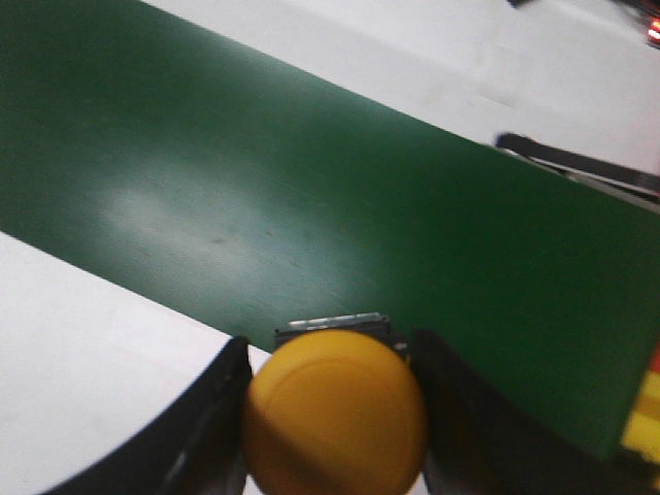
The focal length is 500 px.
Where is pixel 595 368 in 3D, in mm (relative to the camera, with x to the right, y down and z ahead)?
(133, 67, 259)

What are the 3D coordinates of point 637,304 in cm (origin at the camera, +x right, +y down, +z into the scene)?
(15.7, 3.5, 26.4)

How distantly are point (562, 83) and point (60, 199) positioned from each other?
33.6 centimetres

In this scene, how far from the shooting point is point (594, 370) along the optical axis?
0.848 feet

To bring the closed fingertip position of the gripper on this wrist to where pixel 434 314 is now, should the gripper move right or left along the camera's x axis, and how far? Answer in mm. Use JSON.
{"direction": "right", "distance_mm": 52}

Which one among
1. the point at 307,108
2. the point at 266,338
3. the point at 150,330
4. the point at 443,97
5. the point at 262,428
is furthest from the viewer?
the point at 443,97

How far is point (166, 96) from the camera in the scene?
291mm

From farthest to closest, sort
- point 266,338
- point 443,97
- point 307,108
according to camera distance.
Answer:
point 443,97 → point 307,108 → point 266,338

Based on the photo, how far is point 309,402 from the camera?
0.308ft

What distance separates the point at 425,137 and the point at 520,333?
11.6 cm

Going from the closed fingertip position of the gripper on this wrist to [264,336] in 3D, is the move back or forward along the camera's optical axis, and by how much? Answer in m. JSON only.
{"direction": "forward", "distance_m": 0.150}

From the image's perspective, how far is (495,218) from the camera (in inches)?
10.76

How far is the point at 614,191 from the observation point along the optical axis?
0.904 feet

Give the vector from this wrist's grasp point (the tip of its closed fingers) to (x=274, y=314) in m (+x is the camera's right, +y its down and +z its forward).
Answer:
(-0.032, 0.009, 0.152)

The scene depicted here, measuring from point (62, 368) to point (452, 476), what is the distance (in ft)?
1.046

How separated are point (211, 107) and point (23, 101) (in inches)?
4.12

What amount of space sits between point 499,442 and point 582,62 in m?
0.366

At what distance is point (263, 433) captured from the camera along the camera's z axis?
9.3 cm

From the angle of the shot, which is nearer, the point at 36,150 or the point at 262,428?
the point at 262,428

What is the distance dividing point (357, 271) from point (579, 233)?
0.392ft

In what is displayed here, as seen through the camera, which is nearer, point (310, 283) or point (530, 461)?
point (530, 461)

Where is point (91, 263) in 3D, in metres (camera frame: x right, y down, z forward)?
(-0.131, 0.014, 0.276)

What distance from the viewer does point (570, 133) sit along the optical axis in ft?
1.162

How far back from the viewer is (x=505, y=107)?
14.10 inches

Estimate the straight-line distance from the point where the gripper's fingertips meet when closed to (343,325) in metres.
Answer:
0.013

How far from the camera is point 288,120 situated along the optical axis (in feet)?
0.941
